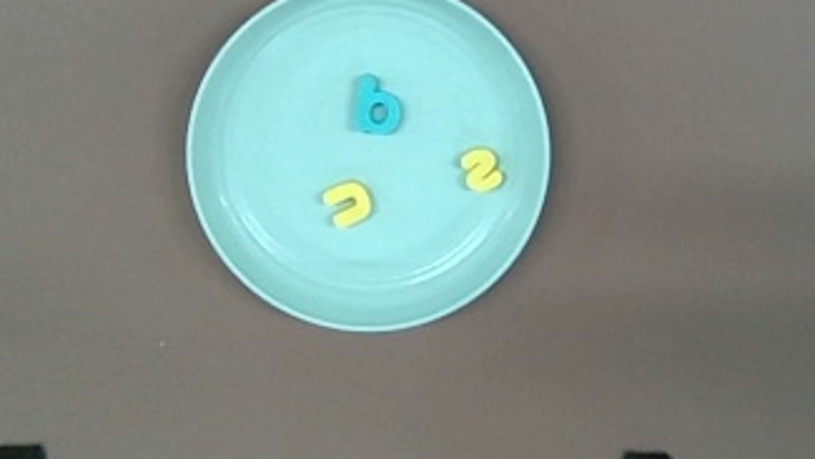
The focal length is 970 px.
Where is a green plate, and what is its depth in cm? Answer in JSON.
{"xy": [302, 267], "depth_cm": 55.9}
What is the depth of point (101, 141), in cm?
55.7
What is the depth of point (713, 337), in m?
0.58
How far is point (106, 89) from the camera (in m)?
0.55
